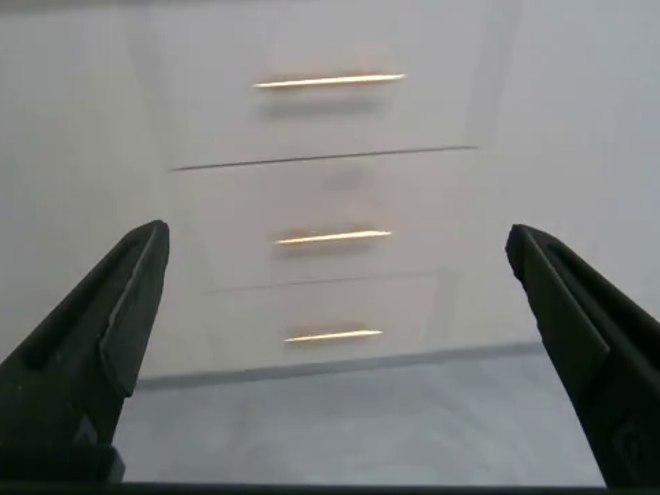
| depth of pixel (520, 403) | 83.2 cm. |
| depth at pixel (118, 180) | 56.1 cm. |
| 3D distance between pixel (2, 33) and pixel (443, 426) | 83.5 cm. |
